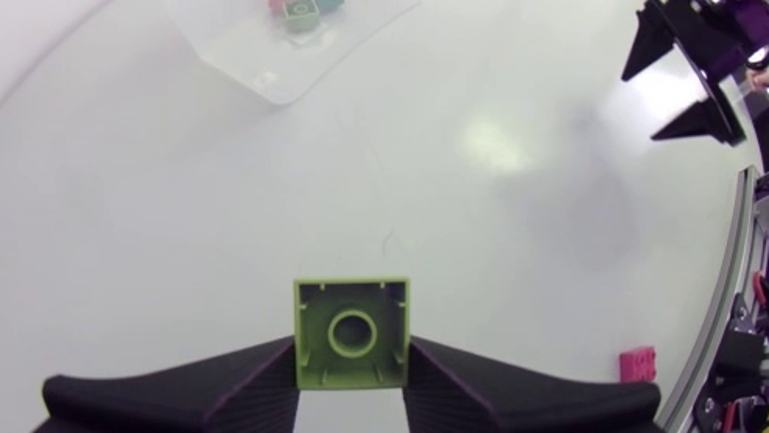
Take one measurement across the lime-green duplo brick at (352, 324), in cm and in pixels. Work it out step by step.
Actual size: about 3.1 cm
Edge pixels: (352, 282), (352, 388)
Size in pixels = 388 - 282 = 106 px
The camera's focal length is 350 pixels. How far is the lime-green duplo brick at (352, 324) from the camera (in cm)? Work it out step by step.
Depth = focal length * actual size / size in pixels = 350 * 3.1 / 106 = 10.2 cm
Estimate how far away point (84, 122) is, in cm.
29.0
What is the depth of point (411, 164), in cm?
27.4
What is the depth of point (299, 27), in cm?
31.1
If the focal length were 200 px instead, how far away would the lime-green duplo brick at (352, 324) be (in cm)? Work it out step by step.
Depth = focal length * actual size / size in pixels = 200 * 3.1 / 106 = 5.8 cm
